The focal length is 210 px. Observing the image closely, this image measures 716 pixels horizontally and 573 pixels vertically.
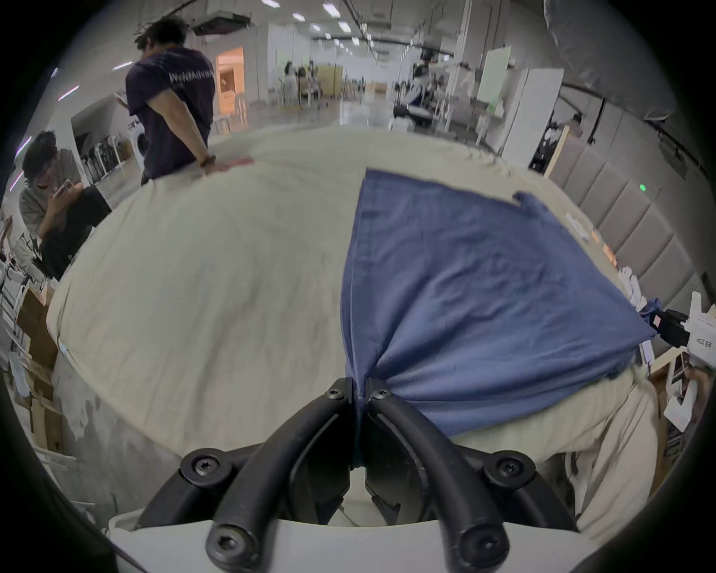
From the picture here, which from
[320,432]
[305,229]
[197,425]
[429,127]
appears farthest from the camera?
[429,127]

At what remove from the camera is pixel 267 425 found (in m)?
0.156

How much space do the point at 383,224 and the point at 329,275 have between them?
119 mm

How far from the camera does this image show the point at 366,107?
3.833m

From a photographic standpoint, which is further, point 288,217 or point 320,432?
point 288,217

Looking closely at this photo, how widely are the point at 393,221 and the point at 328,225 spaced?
100 mm

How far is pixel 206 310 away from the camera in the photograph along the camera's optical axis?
0.211m

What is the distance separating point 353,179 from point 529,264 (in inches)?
15.10

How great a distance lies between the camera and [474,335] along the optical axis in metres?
0.207

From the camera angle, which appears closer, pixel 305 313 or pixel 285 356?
pixel 285 356

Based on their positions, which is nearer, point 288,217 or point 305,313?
point 305,313

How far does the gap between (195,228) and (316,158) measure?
13.68 inches

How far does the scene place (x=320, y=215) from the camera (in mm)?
327

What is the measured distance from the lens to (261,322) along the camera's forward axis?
0.212 meters

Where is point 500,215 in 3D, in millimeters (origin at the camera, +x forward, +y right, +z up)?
(369, 301, 153)

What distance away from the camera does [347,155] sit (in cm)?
51.0

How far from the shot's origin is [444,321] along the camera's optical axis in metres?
0.211

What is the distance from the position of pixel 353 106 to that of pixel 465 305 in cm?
572.5

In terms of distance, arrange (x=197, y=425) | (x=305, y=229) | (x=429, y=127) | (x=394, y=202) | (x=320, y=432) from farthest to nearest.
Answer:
(x=429, y=127) → (x=394, y=202) → (x=305, y=229) → (x=197, y=425) → (x=320, y=432)

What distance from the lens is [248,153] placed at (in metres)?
0.530

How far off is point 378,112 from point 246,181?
15.855 feet

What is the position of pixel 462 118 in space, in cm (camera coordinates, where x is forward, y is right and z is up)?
(345.5, 238.7, 388.3)

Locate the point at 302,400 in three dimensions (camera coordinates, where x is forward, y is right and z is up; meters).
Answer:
(0.173, -0.051, -0.104)
